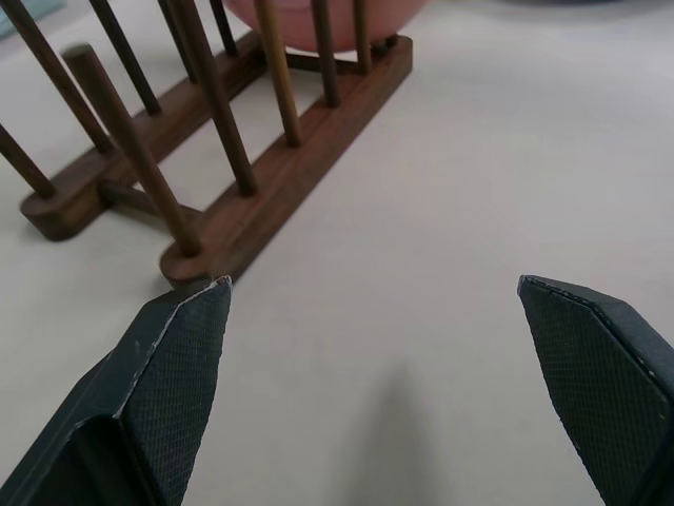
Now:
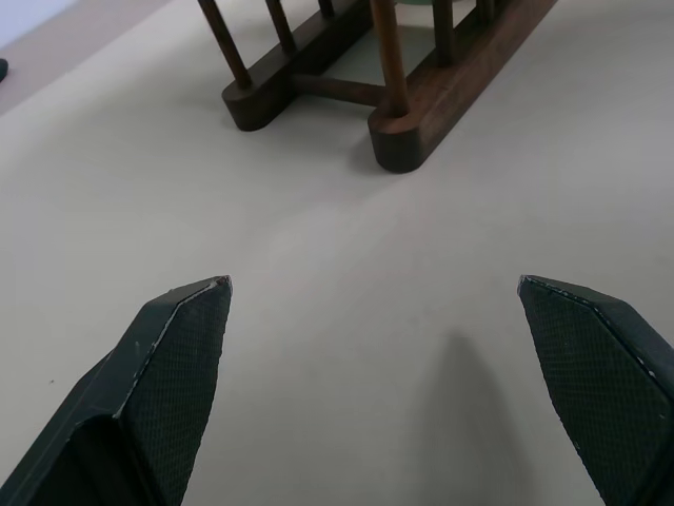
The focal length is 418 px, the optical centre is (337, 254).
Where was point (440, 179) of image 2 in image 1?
[236, 316]
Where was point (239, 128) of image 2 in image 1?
[46, 238]
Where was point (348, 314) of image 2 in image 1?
hidden
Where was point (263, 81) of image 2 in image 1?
[71, 192]
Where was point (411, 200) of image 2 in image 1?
hidden
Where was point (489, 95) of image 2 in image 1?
[298, 218]
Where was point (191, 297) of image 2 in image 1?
on the gripper
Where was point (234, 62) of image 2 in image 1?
[29, 176]
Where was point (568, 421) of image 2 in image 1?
on the gripper
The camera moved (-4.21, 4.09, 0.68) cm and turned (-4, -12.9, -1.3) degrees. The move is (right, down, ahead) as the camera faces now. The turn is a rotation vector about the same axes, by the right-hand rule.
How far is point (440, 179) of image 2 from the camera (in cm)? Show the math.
In image 1: (236, 316)
Lens distortion: small
Corrected for the turn = (236, 316) rotated by (4, 12.9, 1.3) degrees = (331, 284)
Parallax in x = 331 - 440 = -109 px
Pixels from centre = 331 - 337 = -6 px
Depth = (focal length * move right - pixels from centre * move ahead) / parallax = (418 * (-4.21) - (-6) * 0.68) / (-109) = (-1759.78 - (-4.08)) / (-109) = -1755.7 / (-109) = 16.1 cm
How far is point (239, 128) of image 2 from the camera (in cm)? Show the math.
In image 1: (46, 238)
Lens distortion: small
Corrected for the turn = (46, 238) rotated by (4, 12.9, 1.3) degrees = (168, 207)
Parallax in y = 207 - 128 = 79 px
Pixels from centre = 207 - 254 = -47 px
Depth = (focal length * move down - pixels from centre * move ahead) / parallax = (418 * 4.09 - (-47) * 0.68) / 79 = (1709.62 - (-31.96)) / 79 = 1741.58 / 79 = 22.0 cm
